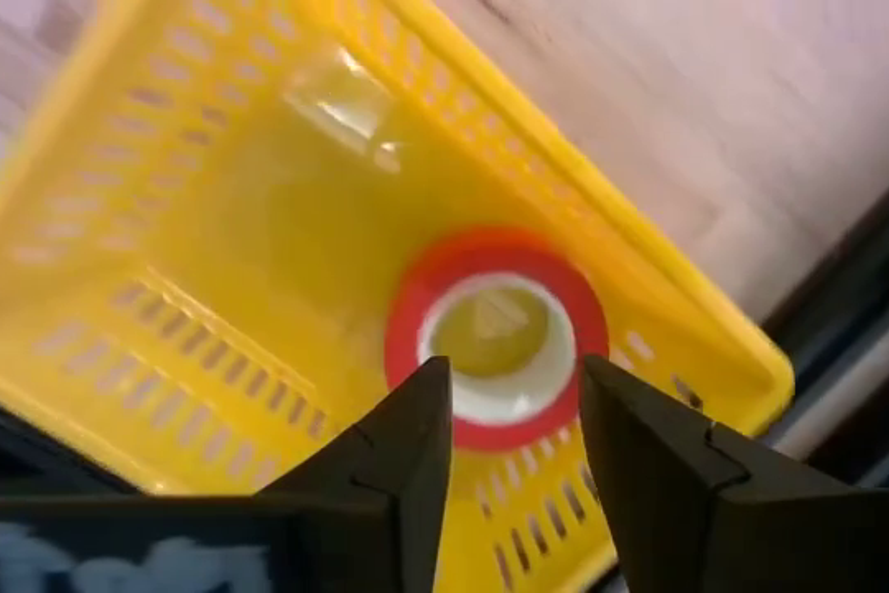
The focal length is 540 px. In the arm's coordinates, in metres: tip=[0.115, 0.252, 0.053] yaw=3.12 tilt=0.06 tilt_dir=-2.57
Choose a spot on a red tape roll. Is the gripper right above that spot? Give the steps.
Red tape roll: pixel (481, 252)
Where the gripper would land: (500, 298)
Offset right in the image ≈ -0.007 m
Offset up in the image ≈ 0.018 m
Image right, in the arm's axes = (cos(yaw), sin(yaw)) = (cos(3.12), sin(3.12)) = (-1.000, 0.022)
Image up, in the arm's axes = (-sin(yaw), cos(yaw)) = (-0.022, -1.000)
Move = offset right · image right + offset up · image up = -0.007 · (-1.000, 0.022) + 0.018 · (-0.022, -1.000) = (0.007, -0.018) m
Goal = tip + move = (0.115, 0.252) + (0.007, -0.018) = (0.122, 0.234) m
Length of the move = √(0.007² + (-0.018)²) = 0.019 m
Lined up (within 0.02 m)? 0.019 < 0.02, so yes
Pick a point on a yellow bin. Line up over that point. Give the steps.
Yellow bin: pixel (272, 139)
Where the gripper would land: (500, 298)
Offset right in the image ≈ -0.064 m
Offset up in the image ≈ 0.047 m
Image right, in the arm's axes = (cos(yaw), sin(yaw)) = (cos(3.12), sin(3.12)) = (-1.000, 0.022)
Image up, in the arm's axes = (-sin(yaw), cos(yaw)) = (-0.022, -1.000)
Move = offset right · image right + offset up · image up = -0.064 · (-1.000, 0.022) + 0.047 · (-0.022, -1.000) = (0.063, -0.048) m
Goal = tip + move = (0.115, 0.252) + (0.063, -0.048) = (0.178, 0.204) m
Length of the move = √(0.063² + (-0.048)²) = 0.079 m
Already lined up (within 0.02 m)? 0.079 ≥ 0.02, so no
